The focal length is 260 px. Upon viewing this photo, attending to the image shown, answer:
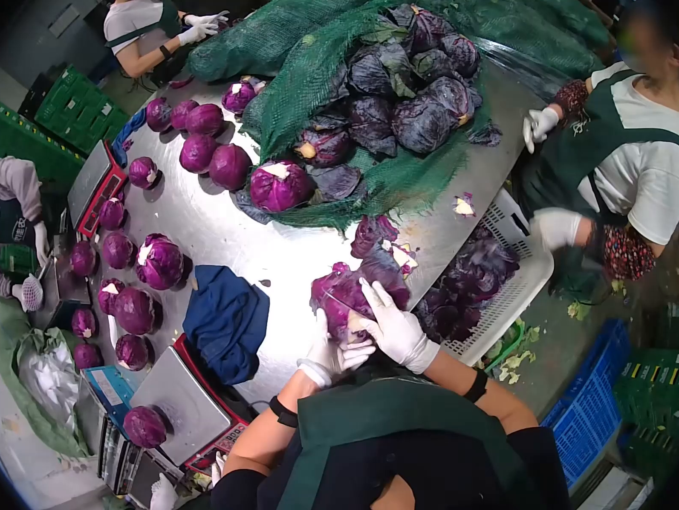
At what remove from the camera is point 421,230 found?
56.3 cm

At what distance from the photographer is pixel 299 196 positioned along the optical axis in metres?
0.52

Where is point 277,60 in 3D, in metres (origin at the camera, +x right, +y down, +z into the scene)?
(-0.181, -0.568, 0.598)

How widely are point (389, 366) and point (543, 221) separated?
43.6 cm

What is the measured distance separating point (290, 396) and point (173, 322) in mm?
414

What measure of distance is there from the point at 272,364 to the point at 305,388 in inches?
7.13

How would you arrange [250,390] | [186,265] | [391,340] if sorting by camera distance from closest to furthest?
[391,340] < [250,390] < [186,265]

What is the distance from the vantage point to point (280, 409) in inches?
14.20

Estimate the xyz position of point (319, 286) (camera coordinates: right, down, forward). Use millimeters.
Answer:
(-42, 67, 546)

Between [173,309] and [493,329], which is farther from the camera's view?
[493,329]

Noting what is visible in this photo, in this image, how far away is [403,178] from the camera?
55.5cm

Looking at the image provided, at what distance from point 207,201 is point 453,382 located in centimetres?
68.4

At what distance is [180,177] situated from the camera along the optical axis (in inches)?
25.53

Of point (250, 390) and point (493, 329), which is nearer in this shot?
point (250, 390)

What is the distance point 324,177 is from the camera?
0.60 metres

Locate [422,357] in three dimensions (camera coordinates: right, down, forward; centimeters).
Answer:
(12.5, 15.5, 35.9)

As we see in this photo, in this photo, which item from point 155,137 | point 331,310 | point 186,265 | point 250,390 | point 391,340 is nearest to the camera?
point 391,340

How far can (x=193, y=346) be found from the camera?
1.739 feet

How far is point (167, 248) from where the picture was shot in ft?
1.69

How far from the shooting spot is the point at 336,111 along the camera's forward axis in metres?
0.52

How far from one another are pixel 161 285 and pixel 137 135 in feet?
2.24

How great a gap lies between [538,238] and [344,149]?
0.48 m
